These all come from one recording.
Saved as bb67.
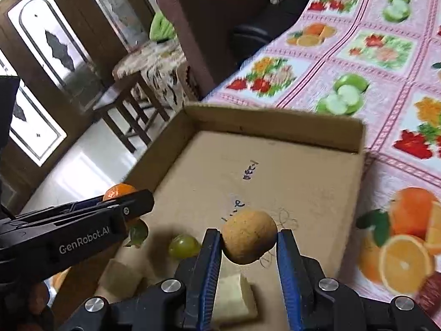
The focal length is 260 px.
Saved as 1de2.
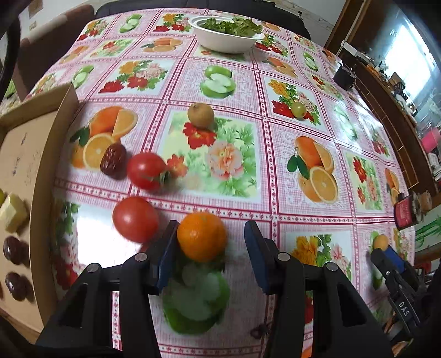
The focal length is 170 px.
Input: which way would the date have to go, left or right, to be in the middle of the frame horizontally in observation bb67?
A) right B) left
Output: B
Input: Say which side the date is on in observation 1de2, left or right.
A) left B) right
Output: A
